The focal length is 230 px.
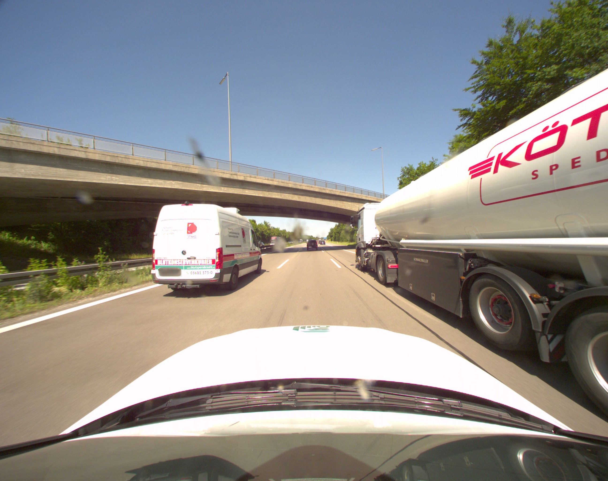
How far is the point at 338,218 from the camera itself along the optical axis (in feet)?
157

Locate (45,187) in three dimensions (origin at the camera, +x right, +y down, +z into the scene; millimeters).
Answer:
(-18018, -3493, 15623)

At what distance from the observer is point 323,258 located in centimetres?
1880

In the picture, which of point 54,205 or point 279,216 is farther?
point 279,216

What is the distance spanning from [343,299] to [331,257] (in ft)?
47.3

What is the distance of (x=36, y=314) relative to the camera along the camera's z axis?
4978 millimetres

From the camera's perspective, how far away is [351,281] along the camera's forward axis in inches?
328

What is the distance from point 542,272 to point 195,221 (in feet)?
19.2

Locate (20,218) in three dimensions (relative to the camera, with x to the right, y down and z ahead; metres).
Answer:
(-26.30, -1.89, 20.83)

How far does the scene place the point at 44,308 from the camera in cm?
538

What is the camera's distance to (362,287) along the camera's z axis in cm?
722

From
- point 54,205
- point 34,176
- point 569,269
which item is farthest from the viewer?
point 54,205

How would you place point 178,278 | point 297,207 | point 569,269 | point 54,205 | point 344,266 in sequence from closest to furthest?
1. point 569,269
2. point 178,278
3. point 344,266
4. point 54,205
5. point 297,207

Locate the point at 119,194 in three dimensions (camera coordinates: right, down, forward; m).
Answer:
(-15.96, -3.73, 19.24)

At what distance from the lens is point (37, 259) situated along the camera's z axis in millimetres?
6405

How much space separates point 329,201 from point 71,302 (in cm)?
2786

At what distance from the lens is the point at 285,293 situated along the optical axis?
21.5 feet

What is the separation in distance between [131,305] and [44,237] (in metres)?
36.9

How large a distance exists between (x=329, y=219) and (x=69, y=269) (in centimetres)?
4415

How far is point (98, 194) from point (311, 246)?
2514cm

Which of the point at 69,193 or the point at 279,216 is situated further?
the point at 279,216

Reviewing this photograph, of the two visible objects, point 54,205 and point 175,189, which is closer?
point 175,189

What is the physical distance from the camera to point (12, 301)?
5729 mm
